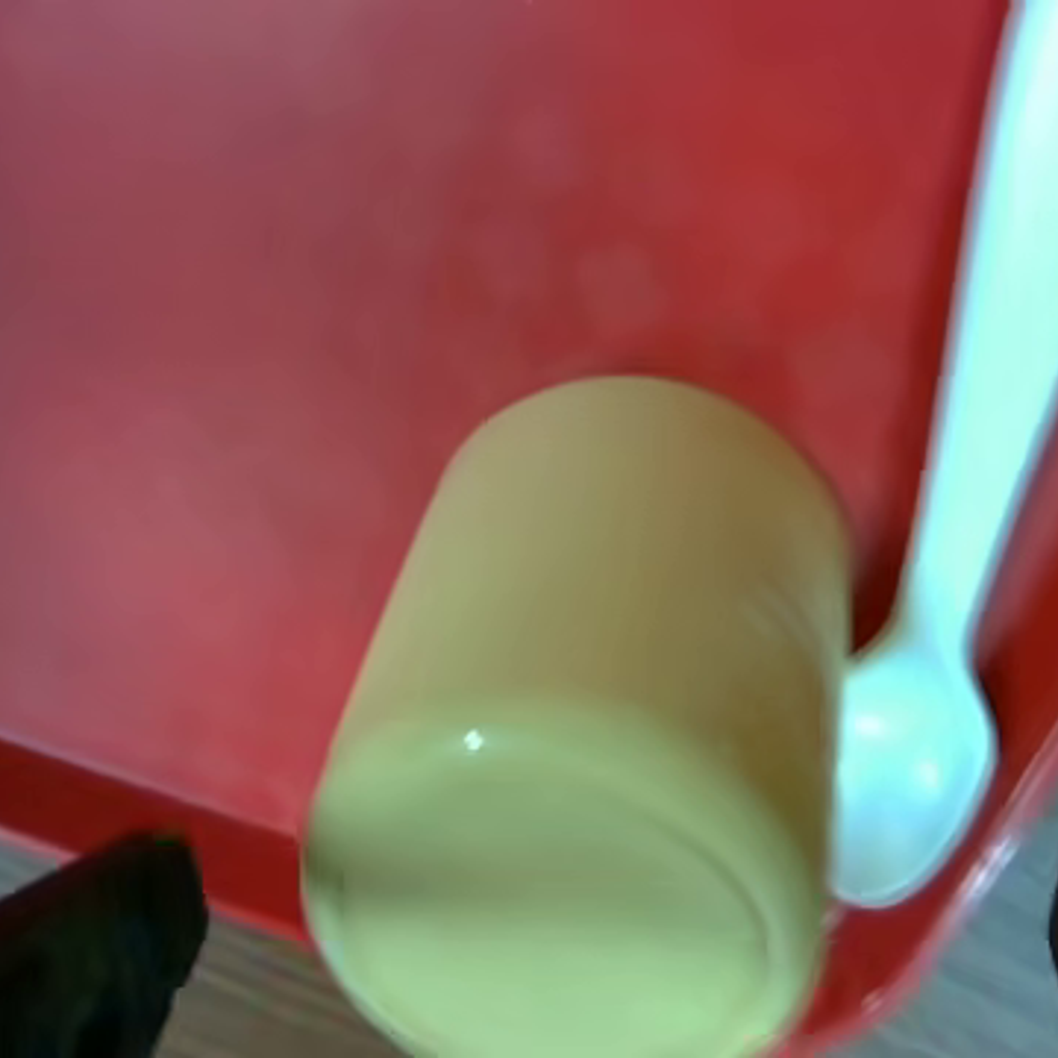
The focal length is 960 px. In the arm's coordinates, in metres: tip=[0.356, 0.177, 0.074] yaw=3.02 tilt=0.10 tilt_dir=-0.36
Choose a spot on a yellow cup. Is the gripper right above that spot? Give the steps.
Yellow cup: pixel (562, 871)
Going straight down, the gripper lands at: (621, 826)
Error right in the picture ≈ -0.006 m
Error up in the picture ≈ -0.007 m
Picture right, in the arm's axes = (cos(yaw), sin(yaw)) = (cos(3.02), sin(3.02)) = (-0.993, 0.121)
Picture up, in the arm's axes = (-sin(yaw), cos(yaw)) = (-0.121, -0.993)
Move = error right · picture right + error up · picture up = -0.006 · (-0.993, 0.121) + (-0.007) · (-0.121, -0.993) = (0.007, 0.006) m
Target = tip + move = (0.356, 0.177) + (0.007, 0.006) = (0.363, 0.183) m
Distance to move = √(0.007² + 0.006²) = 0.009 m
Lined up (within 0.02 m)? 0.009 < 0.02, so yes
